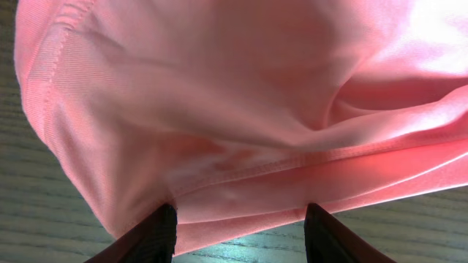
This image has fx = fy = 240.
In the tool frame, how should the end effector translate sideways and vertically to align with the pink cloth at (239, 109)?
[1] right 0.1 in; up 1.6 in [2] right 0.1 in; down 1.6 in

1

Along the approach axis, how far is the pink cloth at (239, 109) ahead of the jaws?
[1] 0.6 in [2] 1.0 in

1

